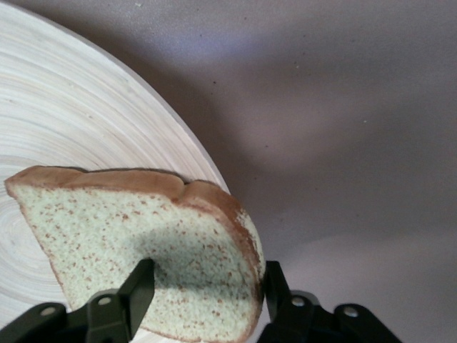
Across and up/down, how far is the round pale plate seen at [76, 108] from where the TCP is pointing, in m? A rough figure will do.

left 0.06, up 0.09

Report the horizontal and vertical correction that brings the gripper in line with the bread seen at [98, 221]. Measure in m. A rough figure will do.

left 0.06, up 0.04

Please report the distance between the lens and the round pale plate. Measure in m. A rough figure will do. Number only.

0.13

